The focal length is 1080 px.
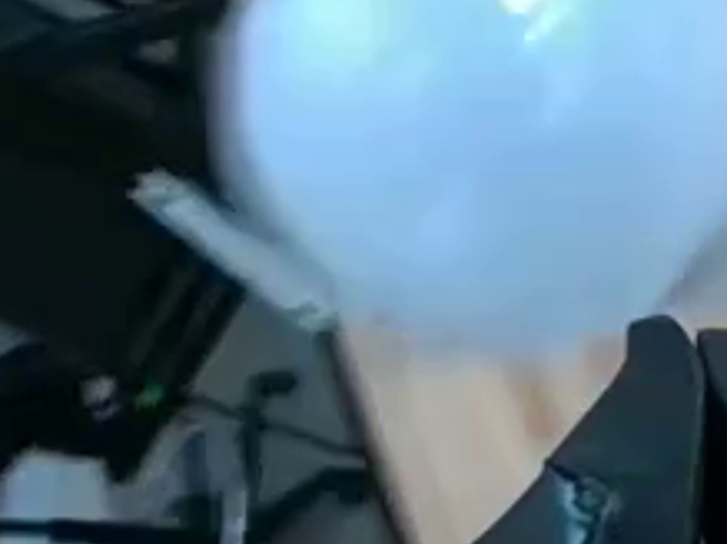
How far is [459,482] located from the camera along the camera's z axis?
55.1cm

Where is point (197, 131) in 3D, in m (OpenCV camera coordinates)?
(-0.106, -0.095, 0.752)

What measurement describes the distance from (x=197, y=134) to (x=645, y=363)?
2.229ft

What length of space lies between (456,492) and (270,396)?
1859mm

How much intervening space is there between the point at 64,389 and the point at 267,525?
4.908 feet

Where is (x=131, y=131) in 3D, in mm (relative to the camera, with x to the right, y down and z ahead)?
(-144, -92, 733)

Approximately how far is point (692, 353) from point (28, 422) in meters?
0.810

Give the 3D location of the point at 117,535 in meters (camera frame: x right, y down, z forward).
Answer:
(-0.464, 0.518, 2.325)

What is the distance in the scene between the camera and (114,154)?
736 millimetres

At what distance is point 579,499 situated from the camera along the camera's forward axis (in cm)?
6.9

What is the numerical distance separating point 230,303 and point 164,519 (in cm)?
159.4

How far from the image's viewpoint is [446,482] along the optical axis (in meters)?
0.562

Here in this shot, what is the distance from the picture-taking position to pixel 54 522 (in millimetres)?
2290

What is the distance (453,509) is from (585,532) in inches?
19.62

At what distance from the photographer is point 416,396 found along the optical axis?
60.1 centimetres

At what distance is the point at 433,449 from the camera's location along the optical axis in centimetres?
57.7

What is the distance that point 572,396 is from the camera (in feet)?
1.624

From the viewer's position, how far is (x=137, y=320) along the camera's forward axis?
0.904m
